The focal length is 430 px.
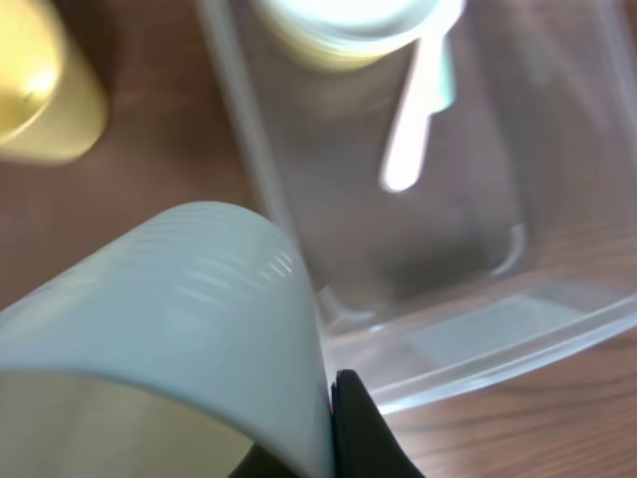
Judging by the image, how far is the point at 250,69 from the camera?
283 millimetres

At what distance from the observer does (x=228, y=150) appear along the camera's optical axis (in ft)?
0.921

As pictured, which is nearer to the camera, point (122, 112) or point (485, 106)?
point (122, 112)

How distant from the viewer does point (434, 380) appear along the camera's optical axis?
0.962ft

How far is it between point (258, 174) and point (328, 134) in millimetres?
54

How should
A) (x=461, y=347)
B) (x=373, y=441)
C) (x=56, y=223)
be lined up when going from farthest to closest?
(x=461, y=347), (x=56, y=223), (x=373, y=441)

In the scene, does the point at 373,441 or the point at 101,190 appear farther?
the point at 101,190

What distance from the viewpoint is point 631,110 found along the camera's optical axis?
1.037ft

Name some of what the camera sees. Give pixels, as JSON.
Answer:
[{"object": "pale cup", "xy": [141, 331]}]

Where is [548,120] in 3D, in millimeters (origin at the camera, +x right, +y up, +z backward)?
(165, 85, -308)

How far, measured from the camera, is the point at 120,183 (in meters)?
0.272

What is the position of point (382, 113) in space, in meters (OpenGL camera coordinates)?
(0.044, 0.085, -0.293)

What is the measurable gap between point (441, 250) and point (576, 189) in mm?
111

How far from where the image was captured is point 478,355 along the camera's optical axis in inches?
11.70

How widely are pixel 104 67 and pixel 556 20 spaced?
31.5 centimetres

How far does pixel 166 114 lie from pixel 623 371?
36.5 cm

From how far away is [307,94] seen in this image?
287mm

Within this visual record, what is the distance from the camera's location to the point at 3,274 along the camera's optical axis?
26.2 cm
